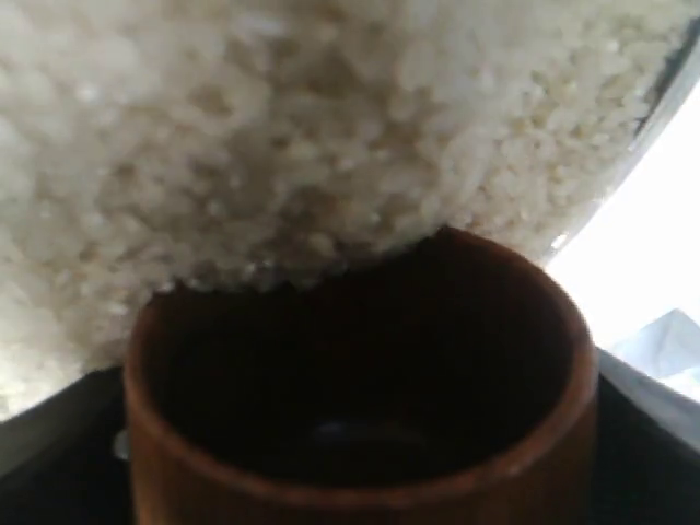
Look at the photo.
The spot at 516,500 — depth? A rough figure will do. 0.07 m.
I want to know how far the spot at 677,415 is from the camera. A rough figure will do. 0.08 m.
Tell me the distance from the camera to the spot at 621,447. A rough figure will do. 0.08 m.
